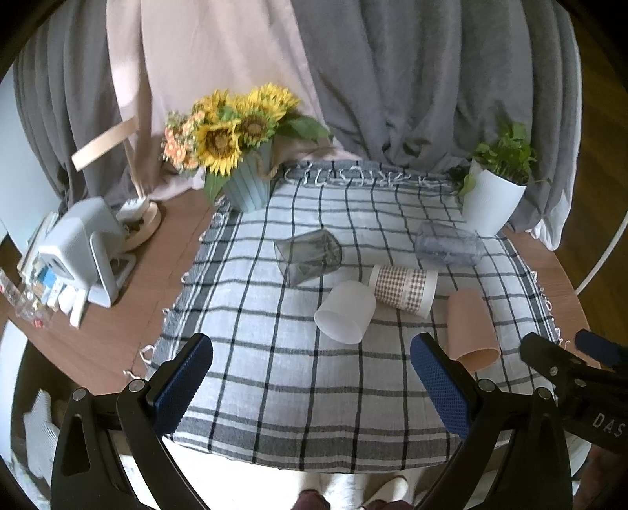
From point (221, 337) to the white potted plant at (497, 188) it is 56.1 centimetres.
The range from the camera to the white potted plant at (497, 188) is 35.4 centimetres.
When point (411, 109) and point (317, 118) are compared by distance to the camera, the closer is point (411, 109).
